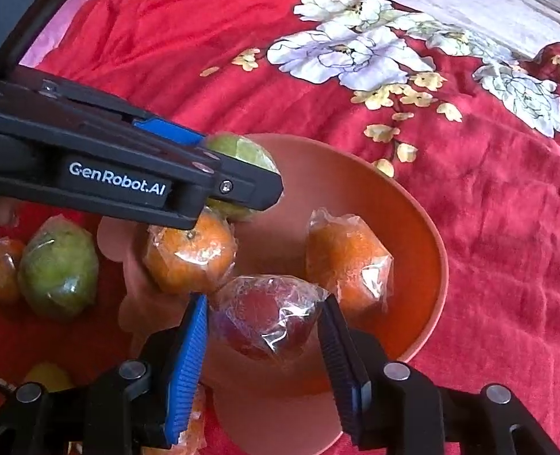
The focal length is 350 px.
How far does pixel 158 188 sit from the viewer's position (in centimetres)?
9.0

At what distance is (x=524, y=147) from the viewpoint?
0.671 ft

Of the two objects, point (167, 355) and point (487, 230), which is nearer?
point (167, 355)

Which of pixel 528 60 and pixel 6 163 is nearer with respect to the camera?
pixel 6 163

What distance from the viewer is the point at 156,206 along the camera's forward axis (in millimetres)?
92

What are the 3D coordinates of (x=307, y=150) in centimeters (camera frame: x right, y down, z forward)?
(1.6, -4.4, 19.8)

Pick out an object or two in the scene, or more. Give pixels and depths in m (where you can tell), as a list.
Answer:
- wrapped orange (184, 443)
- green fruit (244, 149): 0.160 m
- yellow fruit (48, 378): 0.125 m
- orange-pink bowl (382, 189): 0.175 m
- red wrapped fruit (267, 321): 0.107 m

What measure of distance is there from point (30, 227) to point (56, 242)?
63 mm

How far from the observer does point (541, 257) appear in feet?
0.503

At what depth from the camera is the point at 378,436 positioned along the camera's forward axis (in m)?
0.065

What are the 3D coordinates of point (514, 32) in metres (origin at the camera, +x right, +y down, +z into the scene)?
(0.424, -0.340, 0.453)

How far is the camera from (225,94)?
25.5cm

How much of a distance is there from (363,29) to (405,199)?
0.300 m

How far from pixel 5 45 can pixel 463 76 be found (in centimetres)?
33.5

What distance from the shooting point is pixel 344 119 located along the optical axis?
0.232 meters

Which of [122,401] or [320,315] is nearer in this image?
[122,401]

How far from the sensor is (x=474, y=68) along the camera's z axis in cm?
28.2

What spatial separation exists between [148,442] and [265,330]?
53mm
